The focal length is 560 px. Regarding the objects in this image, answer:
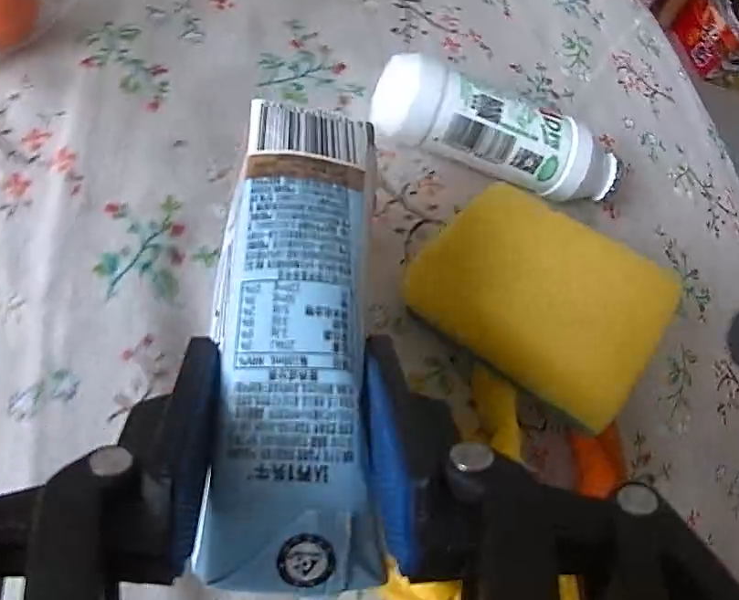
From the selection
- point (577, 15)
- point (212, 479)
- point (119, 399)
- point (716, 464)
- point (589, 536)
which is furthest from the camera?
point (577, 15)

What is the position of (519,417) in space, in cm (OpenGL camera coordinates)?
(5.7, -4.6, -20.7)

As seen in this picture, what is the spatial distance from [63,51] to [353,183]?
0.149 m

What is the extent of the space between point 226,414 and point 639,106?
31.4cm

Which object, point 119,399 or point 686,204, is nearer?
point 119,399

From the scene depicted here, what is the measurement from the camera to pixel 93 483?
69 mm

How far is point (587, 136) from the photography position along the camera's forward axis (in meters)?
0.222

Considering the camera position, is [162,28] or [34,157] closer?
[34,157]

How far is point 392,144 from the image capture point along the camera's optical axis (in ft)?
0.753

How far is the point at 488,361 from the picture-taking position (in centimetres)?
18.6

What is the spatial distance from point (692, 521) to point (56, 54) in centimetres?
34.7

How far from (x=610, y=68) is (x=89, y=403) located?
0.332 m

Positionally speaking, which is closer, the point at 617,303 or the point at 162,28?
the point at 617,303

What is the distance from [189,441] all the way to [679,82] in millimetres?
394

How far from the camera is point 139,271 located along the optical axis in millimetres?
172

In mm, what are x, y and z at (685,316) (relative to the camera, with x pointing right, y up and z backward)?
(163, -14, -257)

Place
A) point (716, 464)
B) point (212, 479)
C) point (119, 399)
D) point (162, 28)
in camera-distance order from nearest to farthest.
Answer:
point (212, 479)
point (119, 399)
point (162, 28)
point (716, 464)

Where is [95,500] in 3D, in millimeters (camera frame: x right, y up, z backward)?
(-36, -29, -66)

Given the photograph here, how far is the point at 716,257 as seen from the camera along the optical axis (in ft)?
0.928

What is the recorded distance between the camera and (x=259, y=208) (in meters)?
0.121

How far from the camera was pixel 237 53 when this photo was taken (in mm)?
217

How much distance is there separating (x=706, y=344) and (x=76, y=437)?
28.5 cm

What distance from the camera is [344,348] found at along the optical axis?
11.0 cm
